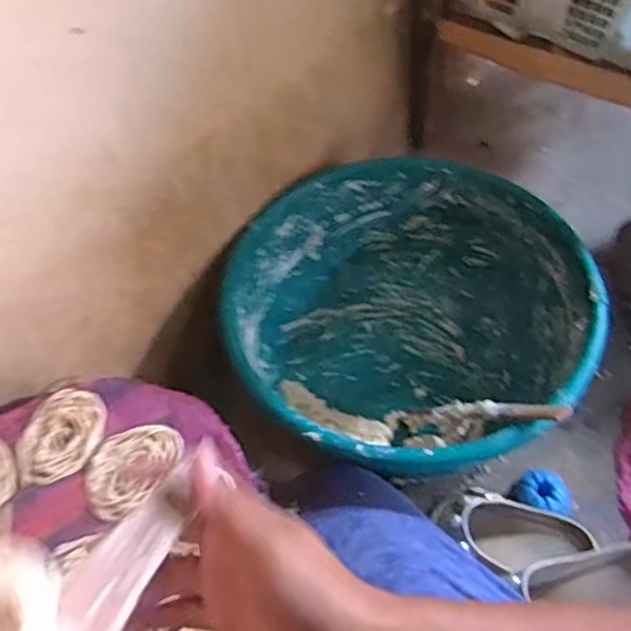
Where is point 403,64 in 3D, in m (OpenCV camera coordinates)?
(0.142, -0.400, 0.954)

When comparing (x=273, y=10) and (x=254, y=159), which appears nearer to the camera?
(x=273, y=10)

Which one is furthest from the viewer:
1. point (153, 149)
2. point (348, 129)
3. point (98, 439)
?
point (348, 129)

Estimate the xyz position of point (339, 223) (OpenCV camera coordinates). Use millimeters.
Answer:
(38, -137, 910)

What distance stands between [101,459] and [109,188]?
9.54 inches

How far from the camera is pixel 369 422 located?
80.1cm

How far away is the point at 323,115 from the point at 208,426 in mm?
495

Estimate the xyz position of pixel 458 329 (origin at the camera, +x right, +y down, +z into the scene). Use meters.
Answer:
(0.205, 0.014, 0.902)

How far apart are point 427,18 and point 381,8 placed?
0.343ft

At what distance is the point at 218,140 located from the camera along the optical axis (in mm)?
693

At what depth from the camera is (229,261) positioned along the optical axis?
78.6cm

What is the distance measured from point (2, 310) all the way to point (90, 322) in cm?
10.4

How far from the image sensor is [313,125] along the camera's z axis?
33.73 inches

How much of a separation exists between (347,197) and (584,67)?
1.240 feet

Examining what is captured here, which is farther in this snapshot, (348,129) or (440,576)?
(348,129)

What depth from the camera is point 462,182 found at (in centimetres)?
85.3

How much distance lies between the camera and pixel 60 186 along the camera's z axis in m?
0.563

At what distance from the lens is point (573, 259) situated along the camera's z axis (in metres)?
0.759

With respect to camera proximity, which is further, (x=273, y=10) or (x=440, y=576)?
(x=273, y=10)

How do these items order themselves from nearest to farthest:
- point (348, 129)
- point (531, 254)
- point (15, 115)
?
point (15, 115)
point (531, 254)
point (348, 129)

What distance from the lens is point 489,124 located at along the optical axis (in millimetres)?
1105

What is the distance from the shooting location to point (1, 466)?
1.794 ft

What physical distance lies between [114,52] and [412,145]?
0.650 meters
